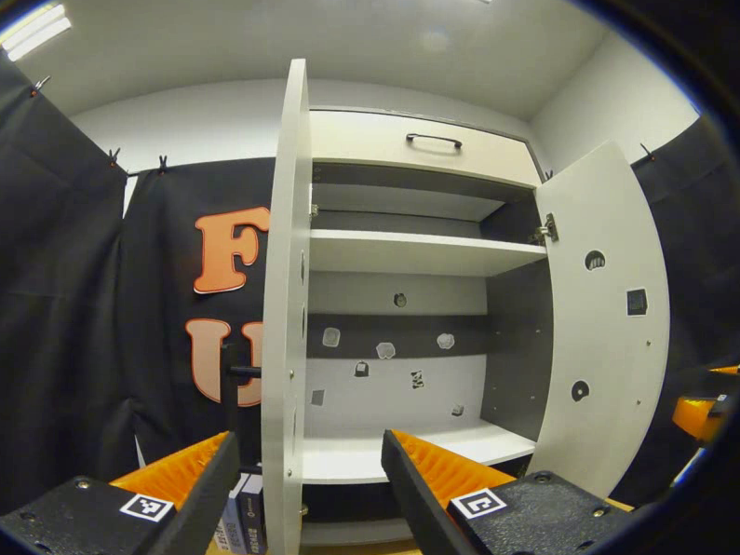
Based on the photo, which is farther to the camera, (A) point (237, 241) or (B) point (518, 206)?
(A) point (237, 241)

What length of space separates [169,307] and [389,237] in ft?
1.138

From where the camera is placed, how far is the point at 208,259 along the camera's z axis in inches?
14.30

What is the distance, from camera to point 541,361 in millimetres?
222

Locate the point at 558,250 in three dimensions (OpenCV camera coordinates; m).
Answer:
(0.153, -0.025, 0.205)

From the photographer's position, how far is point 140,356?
33.1 centimetres

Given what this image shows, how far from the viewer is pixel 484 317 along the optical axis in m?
0.312

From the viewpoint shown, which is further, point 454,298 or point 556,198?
point 454,298

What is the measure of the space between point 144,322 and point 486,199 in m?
0.480

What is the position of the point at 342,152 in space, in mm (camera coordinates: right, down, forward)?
(-17, -104, 200)

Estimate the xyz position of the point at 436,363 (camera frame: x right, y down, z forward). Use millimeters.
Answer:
(71, 98, 289)

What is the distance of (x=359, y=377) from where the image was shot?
26.9 cm

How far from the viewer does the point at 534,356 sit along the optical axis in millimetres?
233

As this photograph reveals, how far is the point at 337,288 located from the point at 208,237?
0.733ft

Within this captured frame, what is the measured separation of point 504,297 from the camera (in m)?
0.287

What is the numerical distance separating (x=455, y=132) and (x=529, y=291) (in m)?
0.172

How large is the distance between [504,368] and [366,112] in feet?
0.984

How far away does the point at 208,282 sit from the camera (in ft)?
1.178

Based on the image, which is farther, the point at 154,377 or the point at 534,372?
the point at 154,377

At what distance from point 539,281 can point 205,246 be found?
404 millimetres

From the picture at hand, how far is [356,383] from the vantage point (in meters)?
0.267
